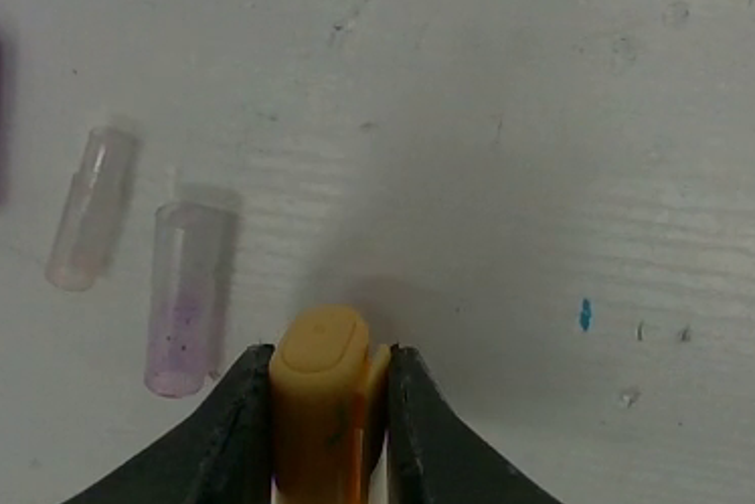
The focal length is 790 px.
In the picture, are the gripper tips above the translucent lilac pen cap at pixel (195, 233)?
Nope.

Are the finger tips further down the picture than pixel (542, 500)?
Nope.

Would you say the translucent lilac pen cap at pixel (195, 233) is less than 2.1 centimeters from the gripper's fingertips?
Nope

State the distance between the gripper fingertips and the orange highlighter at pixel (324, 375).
Roughly 2.6 centimeters.

